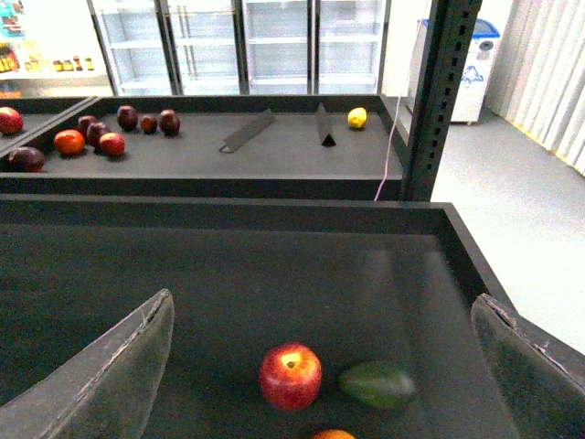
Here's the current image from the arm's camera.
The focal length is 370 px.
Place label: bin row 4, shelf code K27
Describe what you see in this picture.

Two textured gripper fingers reach over a dark bin holding a red round fruit and a dark green item, with more fruit in a display behind and shelves in the background.

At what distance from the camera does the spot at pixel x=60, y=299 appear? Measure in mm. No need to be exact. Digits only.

653

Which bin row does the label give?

Row 4

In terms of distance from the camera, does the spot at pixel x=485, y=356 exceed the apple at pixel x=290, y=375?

No.

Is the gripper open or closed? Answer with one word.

Open

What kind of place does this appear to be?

It looks like the inside of a grocery store, with dark display bins and shelves.

